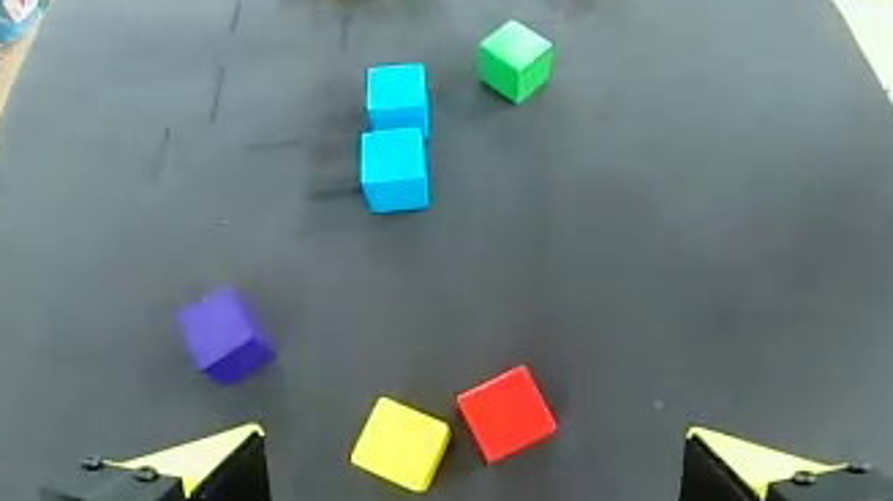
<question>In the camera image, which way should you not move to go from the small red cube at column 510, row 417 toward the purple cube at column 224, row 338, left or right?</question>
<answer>Right</answer>
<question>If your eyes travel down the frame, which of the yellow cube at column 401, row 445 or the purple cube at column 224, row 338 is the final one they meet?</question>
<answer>The yellow cube</answer>
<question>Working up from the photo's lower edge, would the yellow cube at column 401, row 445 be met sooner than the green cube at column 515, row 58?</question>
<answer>Yes</answer>
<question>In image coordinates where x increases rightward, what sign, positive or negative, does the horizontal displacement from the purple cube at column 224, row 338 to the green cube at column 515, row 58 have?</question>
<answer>Positive</answer>
